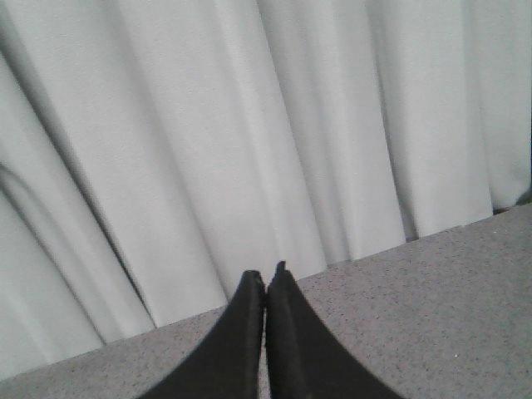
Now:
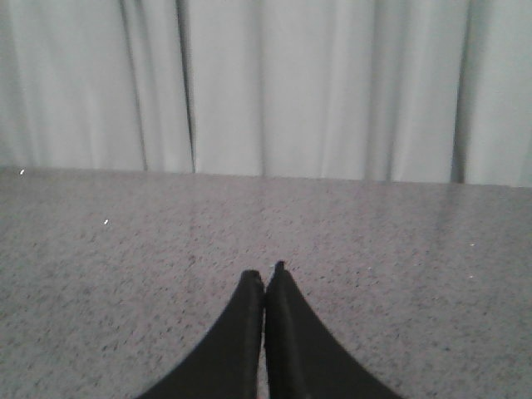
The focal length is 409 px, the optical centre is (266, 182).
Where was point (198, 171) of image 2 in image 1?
[159, 325]
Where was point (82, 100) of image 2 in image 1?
[8, 311]
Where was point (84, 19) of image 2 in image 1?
out of view
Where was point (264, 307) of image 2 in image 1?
on the gripper
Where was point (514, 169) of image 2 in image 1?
[460, 210]
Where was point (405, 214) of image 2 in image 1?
[381, 318]
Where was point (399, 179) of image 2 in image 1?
[359, 254]
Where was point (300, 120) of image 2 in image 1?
[247, 240]
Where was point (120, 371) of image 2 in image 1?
out of view
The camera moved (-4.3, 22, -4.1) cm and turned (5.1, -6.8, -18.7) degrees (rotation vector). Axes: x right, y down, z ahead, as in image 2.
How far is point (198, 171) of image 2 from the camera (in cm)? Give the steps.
Same point in image 1: (159, 325)
Lens distortion: small
With the camera's turn undone = (159, 325) rotated by (-5.1, 6.8, 18.7) degrees = (161, 327)
Parallax in y = 327 - 171 = 156 px
Pixels from centre = 327 - 182 = 145 px
Depth = (focal length * move down - pixels from centre * move ahead) / parallax = (409 * 22 - 145 * (-4.1)) / 156 = (8998 - (-594.5)) / 156 = 9592.5 / 156 = 61.5 cm
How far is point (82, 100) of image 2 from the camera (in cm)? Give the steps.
Same point in image 1: (8, 311)
Lens distortion: small
With the camera's turn undone = (8, 311) rotated by (-5.1, 6.8, 18.7) degrees = (35, 262)
Parallax in y = 262 - 100 = 162 px
Pixels from centre = 262 - 182 = 80 px
Depth = (focal length * move down - pixels from centre * move ahead) / parallax = (409 * 22 - 80 * (-4.1)) / 162 = (8998 - (-328)) / 162 = 9326 / 162 = 57.6 cm
